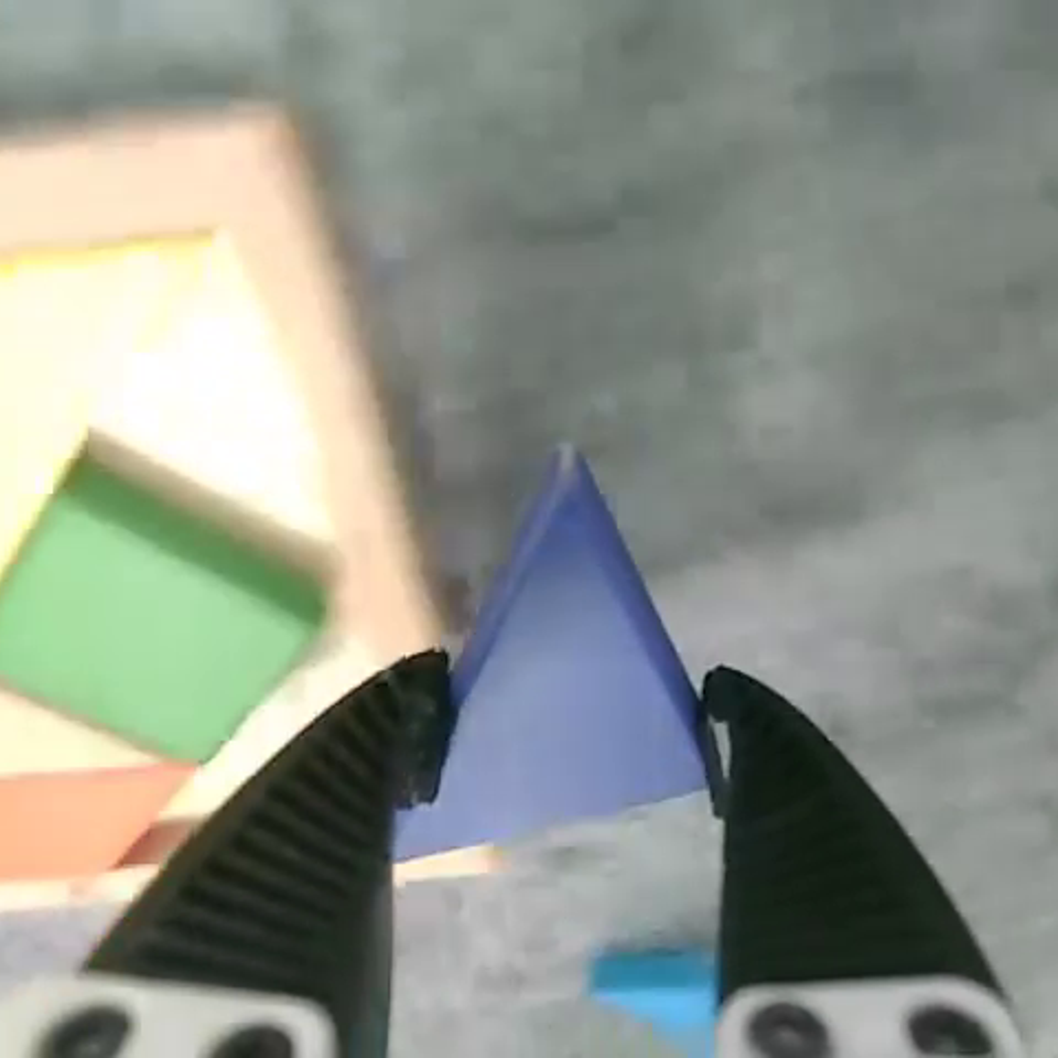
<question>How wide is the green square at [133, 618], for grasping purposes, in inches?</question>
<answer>1.4 inches</answer>
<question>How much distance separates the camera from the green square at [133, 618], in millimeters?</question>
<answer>Approximately 130 millimeters.</answer>
